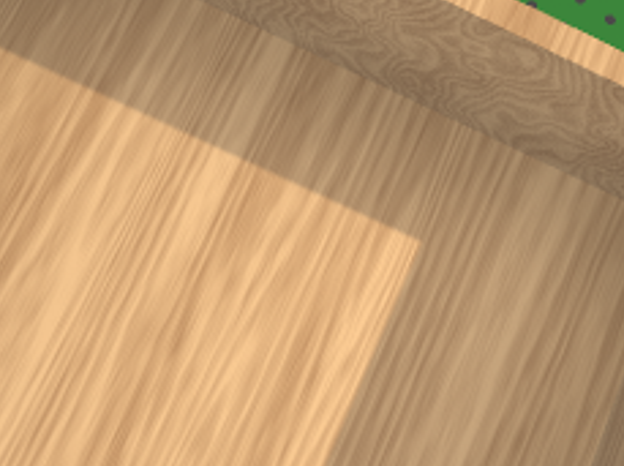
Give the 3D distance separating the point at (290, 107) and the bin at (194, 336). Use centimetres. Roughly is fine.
The distance separating the point at (290, 107) and the bin at (194, 336) is roughly 6 centimetres.
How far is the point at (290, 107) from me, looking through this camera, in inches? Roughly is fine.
From where the picture was taken, the point at (290, 107) is about 8 inches away.
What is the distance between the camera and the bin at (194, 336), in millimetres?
In camera coordinates, the bin at (194, 336) has a depth of 181 millimetres.
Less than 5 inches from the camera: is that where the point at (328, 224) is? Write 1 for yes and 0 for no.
0
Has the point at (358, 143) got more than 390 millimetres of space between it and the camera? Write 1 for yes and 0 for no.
0
